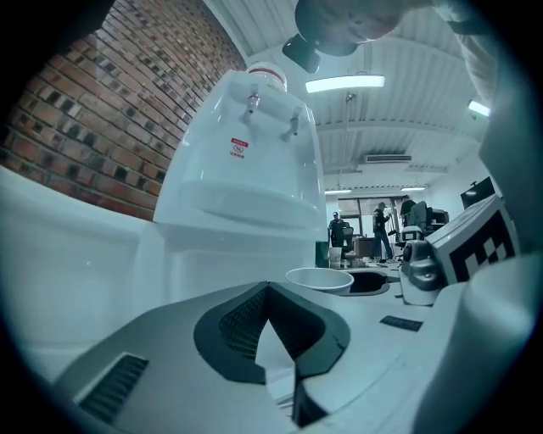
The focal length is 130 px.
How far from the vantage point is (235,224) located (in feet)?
0.51

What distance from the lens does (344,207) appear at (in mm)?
4658

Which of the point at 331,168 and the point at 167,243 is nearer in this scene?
the point at 167,243

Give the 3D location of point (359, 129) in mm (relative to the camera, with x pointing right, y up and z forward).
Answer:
(1750, 1716, 2018)

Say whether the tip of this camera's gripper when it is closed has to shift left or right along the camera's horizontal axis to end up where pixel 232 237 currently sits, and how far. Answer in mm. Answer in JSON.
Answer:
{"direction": "left", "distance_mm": 70}

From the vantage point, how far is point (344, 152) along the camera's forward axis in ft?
9.39

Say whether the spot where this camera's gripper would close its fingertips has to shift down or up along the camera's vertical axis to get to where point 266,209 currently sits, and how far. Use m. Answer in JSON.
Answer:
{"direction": "up", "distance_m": 0.059}

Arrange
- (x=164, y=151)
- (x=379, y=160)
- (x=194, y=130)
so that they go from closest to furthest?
(x=194, y=130) < (x=164, y=151) < (x=379, y=160)

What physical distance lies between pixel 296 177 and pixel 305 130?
0.16 meters

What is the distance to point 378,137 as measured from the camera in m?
2.23

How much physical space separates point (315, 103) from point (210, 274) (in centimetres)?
283.4

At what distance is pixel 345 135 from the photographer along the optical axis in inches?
90.08

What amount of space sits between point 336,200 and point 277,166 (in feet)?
16.60

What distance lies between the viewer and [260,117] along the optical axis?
26.3cm

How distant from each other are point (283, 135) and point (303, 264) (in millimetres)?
313

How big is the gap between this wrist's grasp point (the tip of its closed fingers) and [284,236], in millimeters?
82

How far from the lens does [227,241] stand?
0.619 feet

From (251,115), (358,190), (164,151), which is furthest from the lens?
(358,190)

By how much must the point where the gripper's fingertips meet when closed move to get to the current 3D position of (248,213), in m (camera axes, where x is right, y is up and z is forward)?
(-0.038, 0.055, 0.048)

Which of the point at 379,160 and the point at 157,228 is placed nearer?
the point at 157,228

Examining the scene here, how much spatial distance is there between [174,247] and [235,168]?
0.508 feet

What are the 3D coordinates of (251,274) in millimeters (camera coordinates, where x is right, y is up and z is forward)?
(-36, -104, 209)

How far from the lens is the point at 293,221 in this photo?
191 millimetres

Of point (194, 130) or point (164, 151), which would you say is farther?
point (164, 151)

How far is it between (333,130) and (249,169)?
2856 mm

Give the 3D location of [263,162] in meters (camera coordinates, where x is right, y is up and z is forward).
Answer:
(-0.018, 0.103, 0.243)

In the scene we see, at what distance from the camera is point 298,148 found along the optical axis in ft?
0.98
